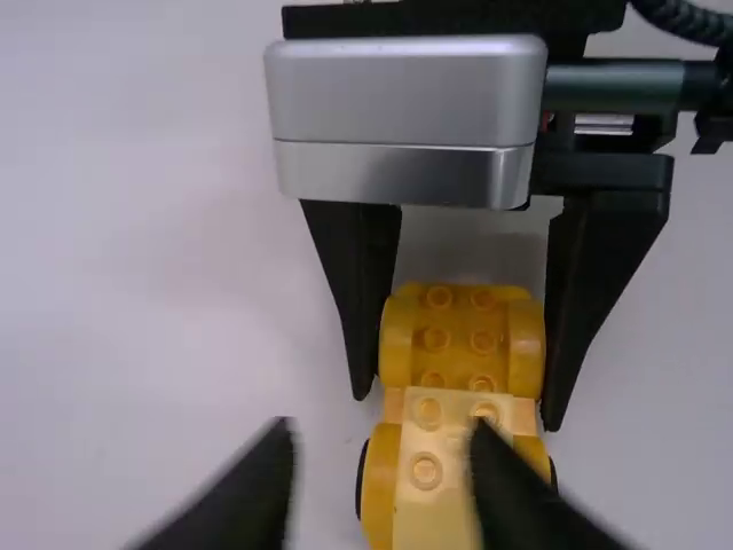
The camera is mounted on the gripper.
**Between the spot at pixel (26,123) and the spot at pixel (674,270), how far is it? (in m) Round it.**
Approximately 0.37 m.

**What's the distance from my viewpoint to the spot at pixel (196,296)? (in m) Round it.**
Approximately 0.21 m.

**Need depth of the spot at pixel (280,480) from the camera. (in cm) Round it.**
Approximately 7 cm.

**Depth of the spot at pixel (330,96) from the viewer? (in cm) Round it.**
Approximately 9 cm.

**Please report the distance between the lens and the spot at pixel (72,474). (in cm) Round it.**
Approximately 18 cm.

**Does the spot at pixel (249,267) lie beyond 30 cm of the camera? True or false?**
False.

